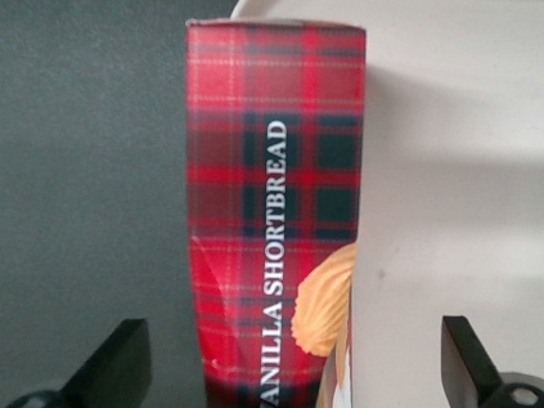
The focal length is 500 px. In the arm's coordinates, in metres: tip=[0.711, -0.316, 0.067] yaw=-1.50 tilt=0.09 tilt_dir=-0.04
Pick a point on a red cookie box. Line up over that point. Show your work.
Red cookie box: at (277, 232)
Spot straight below the gripper: (291, 321)
Gap right in the image ≈ 0.000 m
Gap up in the image ≈ 0.041 m
Image right, in the arm's axes = (cos(yaw), sin(yaw)) = (cos(-1.50), sin(-1.50)) = (0.071, -0.997)
Image up, in the arm's axes = (-sin(yaw), cos(yaw)) = (0.997, 0.071)
Move = gap right × image right + gap up × image up = 0.000 × (0.071, -0.997) + 0.041 × (0.997, 0.071) = (0.041, 0.003) m
Goal = tip + move = (0.711, -0.316) + (0.041, 0.003) = (0.752, -0.313) m
Distance to move = √(0.041² + 0.003²) = 0.041 m
Lined up already (within 0.02 m)? 0.041 ≥ 0.02, so no
